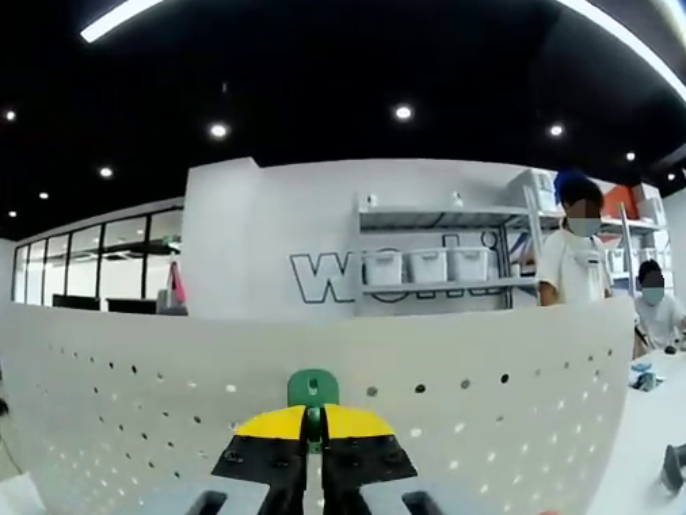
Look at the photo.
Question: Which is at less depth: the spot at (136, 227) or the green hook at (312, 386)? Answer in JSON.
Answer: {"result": "green hook at (312, 386)"}

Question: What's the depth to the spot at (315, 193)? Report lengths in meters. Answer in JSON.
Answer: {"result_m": 2.703}

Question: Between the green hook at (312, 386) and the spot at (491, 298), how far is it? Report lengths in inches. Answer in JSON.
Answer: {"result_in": 108.3}

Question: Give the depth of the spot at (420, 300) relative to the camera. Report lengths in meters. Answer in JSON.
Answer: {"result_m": 2.478}

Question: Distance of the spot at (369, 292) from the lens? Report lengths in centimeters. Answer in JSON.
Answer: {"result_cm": 202.3}

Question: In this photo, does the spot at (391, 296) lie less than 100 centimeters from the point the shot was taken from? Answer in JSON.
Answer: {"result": false}

